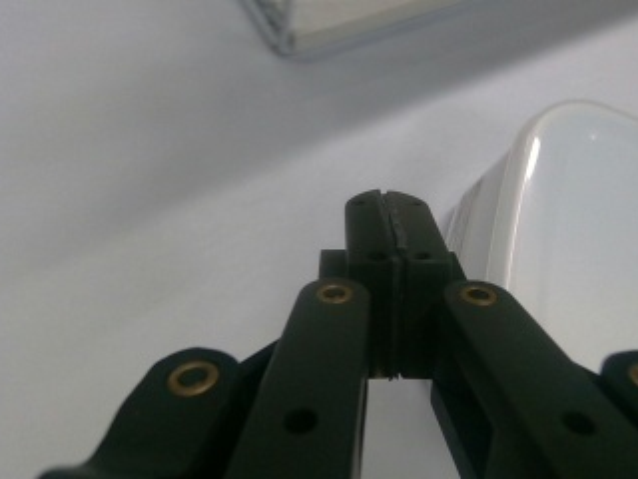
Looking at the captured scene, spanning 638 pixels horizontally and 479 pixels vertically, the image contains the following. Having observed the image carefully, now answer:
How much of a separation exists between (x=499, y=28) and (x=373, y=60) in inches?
3.13

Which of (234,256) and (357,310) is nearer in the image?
(357,310)

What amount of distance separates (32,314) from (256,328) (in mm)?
72

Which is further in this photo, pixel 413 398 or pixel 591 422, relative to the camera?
pixel 413 398

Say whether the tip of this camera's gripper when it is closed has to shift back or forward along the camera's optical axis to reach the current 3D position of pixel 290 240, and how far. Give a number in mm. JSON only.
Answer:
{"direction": "forward", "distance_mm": 63}

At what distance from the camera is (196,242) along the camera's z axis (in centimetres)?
16.4

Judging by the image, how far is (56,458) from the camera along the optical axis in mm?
136

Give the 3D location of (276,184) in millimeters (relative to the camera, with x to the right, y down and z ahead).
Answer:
(-17, -22, 176)

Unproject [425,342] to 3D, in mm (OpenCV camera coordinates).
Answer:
(21, 20, 83)

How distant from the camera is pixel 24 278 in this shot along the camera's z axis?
152mm

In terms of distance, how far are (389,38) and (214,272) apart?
140mm

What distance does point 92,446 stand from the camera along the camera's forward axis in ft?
0.46

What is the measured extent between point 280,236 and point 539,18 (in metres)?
0.20

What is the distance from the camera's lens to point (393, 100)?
19.8cm

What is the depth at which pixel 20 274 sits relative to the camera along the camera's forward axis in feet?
0.50

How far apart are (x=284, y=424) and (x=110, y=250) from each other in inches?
5.03

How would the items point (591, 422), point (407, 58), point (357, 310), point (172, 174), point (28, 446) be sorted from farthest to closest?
point (407, 58), point (172, 174), point (28, 446), point (357, 310), point (591, 422)

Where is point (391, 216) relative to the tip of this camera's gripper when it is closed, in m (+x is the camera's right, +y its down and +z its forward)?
(0.004, -0.001, -0.006)

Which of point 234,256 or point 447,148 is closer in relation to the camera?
point 234,256

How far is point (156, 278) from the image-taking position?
0.517 ft

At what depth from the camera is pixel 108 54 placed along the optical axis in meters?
0.18

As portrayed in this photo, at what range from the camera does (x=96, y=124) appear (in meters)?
0.17

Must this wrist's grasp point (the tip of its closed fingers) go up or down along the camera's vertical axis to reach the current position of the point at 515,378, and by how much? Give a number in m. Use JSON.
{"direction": "down", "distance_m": 0.023}

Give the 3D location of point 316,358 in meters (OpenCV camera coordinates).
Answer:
(0.000, 0.017, 0.063)

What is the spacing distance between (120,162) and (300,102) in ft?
0.25

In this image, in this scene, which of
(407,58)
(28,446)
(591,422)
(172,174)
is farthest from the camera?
(407,58)

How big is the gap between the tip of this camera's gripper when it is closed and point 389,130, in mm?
98
